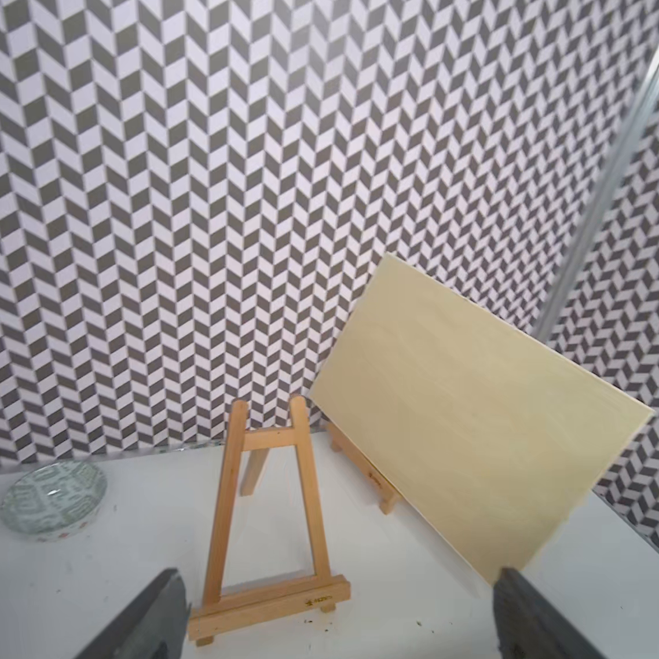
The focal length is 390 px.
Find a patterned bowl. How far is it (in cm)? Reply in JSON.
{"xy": [52, 502], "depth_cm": 57.2}
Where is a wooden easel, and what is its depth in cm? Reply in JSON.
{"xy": [234, 611], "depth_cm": 45.1}
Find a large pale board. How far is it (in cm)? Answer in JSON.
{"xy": [489, 427], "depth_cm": 52.5}
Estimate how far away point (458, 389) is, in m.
0.560
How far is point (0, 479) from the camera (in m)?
0.591
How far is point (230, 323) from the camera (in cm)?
67.9
